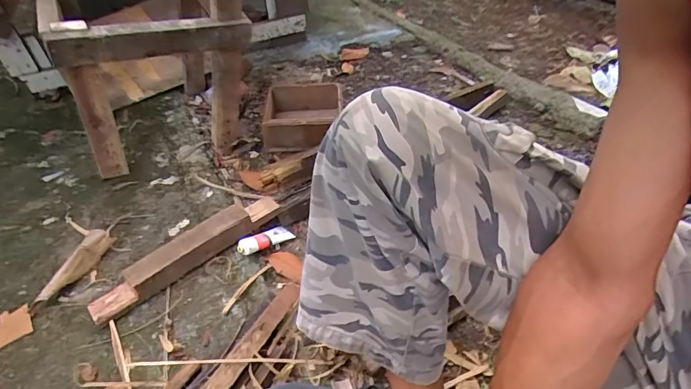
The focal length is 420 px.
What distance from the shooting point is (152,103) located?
1256mm

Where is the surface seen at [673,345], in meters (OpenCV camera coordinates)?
(0.274, 0.126, 0.350)

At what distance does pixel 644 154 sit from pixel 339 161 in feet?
0.748

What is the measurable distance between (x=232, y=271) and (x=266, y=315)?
17.5 centimetres

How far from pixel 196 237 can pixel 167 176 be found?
29.5 cm

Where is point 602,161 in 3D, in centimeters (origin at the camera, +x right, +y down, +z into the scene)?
(17.9, -2.3, 29.2)

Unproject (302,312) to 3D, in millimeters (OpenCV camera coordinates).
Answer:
(-52, 144, 511)

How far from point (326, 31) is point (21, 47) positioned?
3.848ft

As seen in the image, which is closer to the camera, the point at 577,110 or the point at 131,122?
the point at 131,122

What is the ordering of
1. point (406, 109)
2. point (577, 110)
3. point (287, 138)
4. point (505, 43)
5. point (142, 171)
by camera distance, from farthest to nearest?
point (505, 43) → point (577, 110) → point (287, 138) → point (142, 171) → point (406, 109)

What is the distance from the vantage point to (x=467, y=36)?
1.983 meters

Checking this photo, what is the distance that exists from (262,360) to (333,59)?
51.34 inches

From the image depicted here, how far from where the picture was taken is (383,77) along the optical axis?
156.7 centimetres

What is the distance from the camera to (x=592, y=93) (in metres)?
1.500

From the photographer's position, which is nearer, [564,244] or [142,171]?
[564,244]

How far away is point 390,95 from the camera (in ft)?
1.239

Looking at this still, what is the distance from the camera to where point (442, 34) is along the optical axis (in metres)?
1.991

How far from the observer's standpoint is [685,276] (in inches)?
14.12

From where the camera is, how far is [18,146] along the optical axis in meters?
1.111

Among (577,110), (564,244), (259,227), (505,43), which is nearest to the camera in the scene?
(564,244)

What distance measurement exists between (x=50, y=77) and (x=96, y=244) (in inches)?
25.29

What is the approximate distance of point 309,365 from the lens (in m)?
0.686

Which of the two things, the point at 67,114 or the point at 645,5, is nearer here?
the point at 645,5
